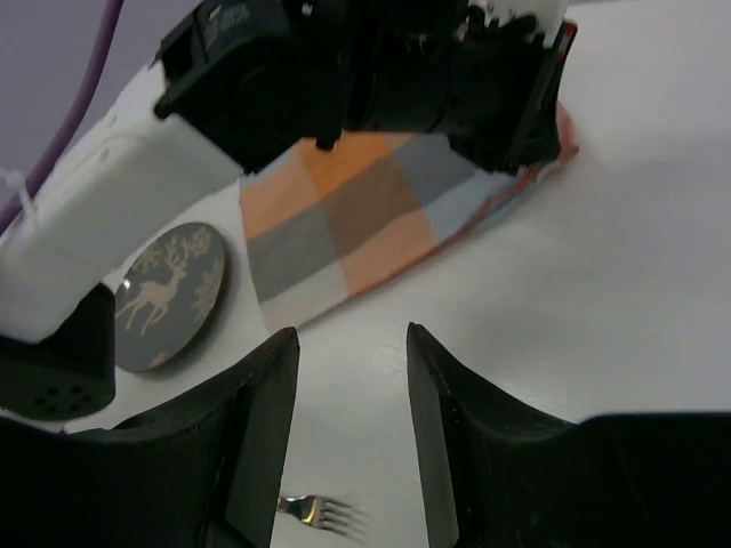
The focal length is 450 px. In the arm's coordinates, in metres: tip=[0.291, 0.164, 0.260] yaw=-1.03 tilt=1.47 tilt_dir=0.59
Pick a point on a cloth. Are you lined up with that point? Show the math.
Cloth: at (338, 219)
Spot straight below the gripper: (510, 462)
Gap right in the picture ≈ -0.138 m
Gap up in the picture ≈ 0.264 m
Picture right, in the arm's axes = (cos(yaw), sin(yaw)) = (cos(-1.03), sin(-1.03)) = (0.515, -0.857)
Picture up, in the arm's axes = (-sin(yaw), cos(yaw)) = (0.857, 0.515)
Move = gap right × picture right + gap up × picture up = -0.138 × (0.515, -0.857) + 0.264 × (0.857, 0.515) = (0.155, 0.254) m
Goal = tip + move = (0.291, 0.164) + (0.155, 0.254) = (0.446, 0.418) m
Length of the move = √(0.155² + 0.254²) = 0.298 m
Lined up (within 0.02 m)? 0.298 ≥ 0.02, so no
